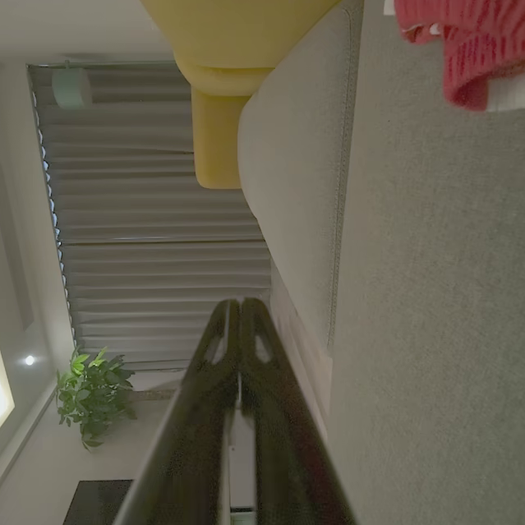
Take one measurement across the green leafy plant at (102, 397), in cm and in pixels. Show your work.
True size ≈ 63.9 cm
Opposite edges: (56, 399), (129, 396)
Size in the image = √((129 − 56)² + (399 − 396)²) = 73 px
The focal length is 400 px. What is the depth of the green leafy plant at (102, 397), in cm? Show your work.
Distance = focal length × true size ÷ size in the image = 400 × 63.9 ÷ 73 = 350.1 cm
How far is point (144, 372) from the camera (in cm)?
433.3
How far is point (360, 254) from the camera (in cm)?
33.8
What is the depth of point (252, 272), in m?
4.023
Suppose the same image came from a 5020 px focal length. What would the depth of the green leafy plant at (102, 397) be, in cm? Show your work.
Distance = focal length × true size ÷ size in the image = 5020 × 63.9 ÷ 73 = 4394.2 cm
